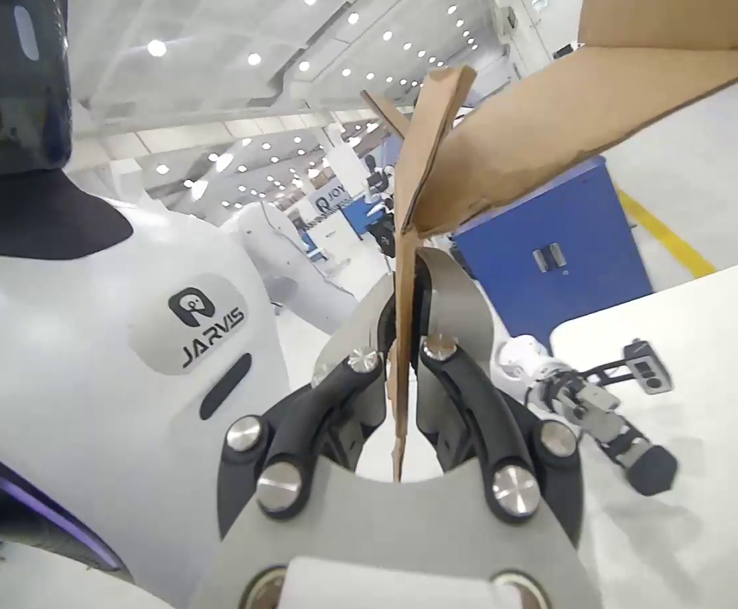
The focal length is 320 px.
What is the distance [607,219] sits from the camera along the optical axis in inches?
44.57

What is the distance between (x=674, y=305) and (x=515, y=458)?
775mm

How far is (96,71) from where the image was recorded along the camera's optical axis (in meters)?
2.922

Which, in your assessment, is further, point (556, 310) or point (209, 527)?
point (556, 310)

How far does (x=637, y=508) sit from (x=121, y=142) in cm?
518.3

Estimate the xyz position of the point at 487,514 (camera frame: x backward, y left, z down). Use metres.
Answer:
(-0.057, -0.021, 0.036)

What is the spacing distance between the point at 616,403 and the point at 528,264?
1.068m

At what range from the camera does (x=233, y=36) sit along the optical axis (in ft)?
11.338

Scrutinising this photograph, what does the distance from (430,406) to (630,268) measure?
1513mm

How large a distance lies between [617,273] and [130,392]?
5.053 feet

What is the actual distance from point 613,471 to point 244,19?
484.6cm

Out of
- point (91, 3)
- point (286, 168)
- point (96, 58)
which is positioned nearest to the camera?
point (91, 3)

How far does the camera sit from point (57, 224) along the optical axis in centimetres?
24.2

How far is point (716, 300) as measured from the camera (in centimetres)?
53.3

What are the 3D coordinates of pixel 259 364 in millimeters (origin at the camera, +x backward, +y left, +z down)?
(-337, 107, 60)

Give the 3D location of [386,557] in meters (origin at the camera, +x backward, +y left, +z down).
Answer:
(-0.053, -0.003, 0.040)

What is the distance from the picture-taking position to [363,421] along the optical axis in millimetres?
88

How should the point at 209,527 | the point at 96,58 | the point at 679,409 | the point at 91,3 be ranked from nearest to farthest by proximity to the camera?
the point at 209,527 → the point at 679,409 → the point at 91,3 → the point at 96,58

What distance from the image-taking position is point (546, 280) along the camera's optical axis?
133.4 cm

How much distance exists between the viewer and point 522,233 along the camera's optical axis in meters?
1.279

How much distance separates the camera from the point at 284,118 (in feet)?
17.780

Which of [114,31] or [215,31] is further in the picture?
[215,31]

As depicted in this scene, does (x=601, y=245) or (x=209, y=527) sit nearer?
(x=209, y=527)
